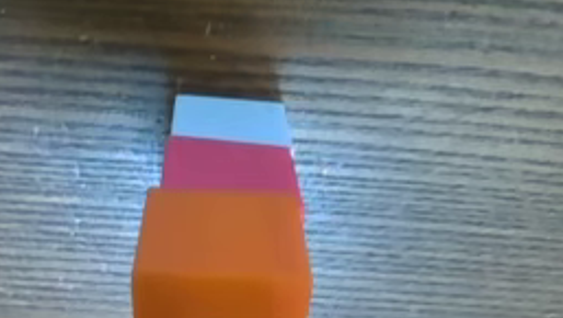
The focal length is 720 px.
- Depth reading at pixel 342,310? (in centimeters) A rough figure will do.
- 20 cm
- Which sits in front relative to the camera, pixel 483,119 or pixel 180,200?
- pixel 180,200
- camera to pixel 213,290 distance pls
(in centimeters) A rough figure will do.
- 10 cm
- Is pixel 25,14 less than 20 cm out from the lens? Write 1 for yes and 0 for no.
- 1
